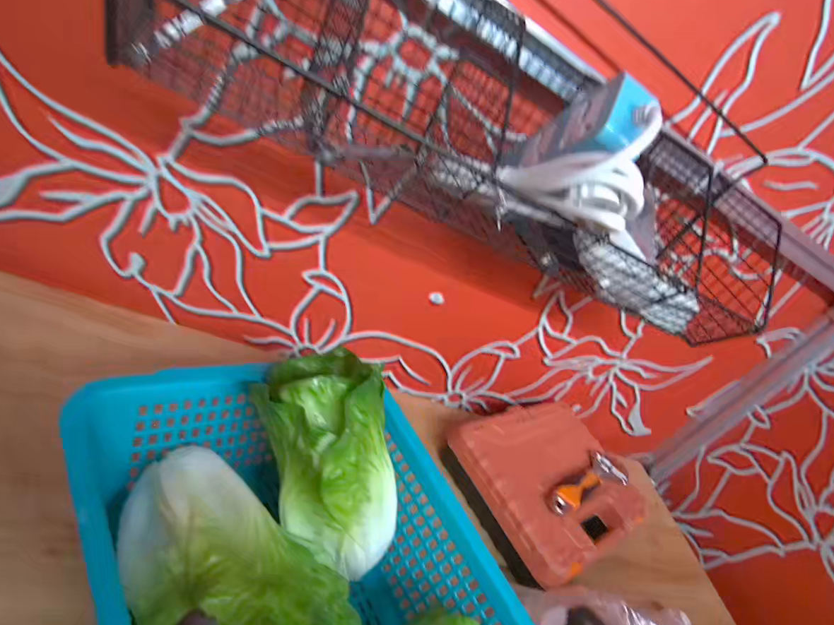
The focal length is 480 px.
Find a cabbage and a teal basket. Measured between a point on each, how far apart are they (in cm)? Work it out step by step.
Cabbage: pixel (320, 397), depth ≈ 33.5 cm
Teal basket: pixel (132, 418), depth ≈ 33.2 cm
Gap in the image plane ≈ 13.2 cm
Depth gap = 33.5 − 33.2 = 0.3 cm
Total distance = √(gap in the image plane² + depth gap²) = √(13.2² + 0.3²) = 13.2 cm
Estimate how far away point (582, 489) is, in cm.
57.7
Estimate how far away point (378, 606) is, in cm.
41.3
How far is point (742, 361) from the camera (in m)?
0.752
